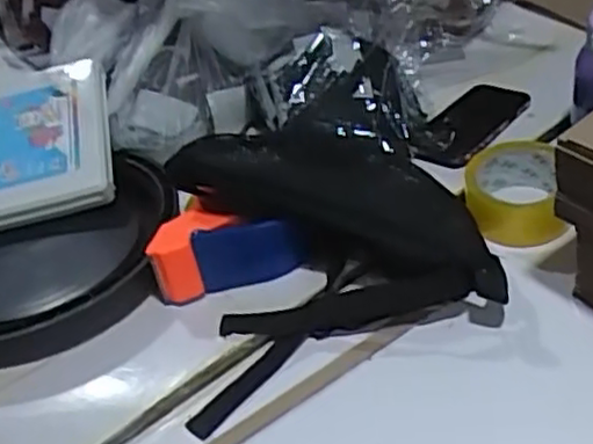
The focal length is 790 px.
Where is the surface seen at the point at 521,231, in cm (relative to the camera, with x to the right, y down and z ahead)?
(21.1, 0.9, 71.8)

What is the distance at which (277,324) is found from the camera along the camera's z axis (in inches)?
26.73

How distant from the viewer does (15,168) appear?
0.821 metres

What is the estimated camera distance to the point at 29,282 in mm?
767

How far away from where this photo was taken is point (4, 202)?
818 mm

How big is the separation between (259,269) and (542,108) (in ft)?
1.167

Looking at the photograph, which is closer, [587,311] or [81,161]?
[587,311]

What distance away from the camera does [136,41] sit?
91.6cm

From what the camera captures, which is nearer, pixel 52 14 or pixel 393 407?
pixel 393 407

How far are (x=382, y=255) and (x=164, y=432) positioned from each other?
22.8 centimetres

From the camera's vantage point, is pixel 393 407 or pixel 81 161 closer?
pixel 393 407

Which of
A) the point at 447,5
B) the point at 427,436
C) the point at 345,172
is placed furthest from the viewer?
the point at 447,5

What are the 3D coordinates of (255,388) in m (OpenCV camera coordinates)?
(-0.032, 0.136, 0.649)

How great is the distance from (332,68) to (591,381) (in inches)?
16.84

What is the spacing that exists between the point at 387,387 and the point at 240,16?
46.0 centimetres

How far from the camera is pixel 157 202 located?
2.678 feet

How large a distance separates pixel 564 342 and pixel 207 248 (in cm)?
31.2

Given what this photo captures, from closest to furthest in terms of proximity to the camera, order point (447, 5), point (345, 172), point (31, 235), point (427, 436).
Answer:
point (427, 436) → point (345, 172) → point (31, 235) → point (447, 5)

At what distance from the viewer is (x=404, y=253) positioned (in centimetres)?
66.7

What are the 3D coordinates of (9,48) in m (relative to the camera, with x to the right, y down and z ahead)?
(-0.372, -0.228, 1.081)

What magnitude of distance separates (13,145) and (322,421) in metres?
0.458

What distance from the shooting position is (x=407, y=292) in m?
0.662

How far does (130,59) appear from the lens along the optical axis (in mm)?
886
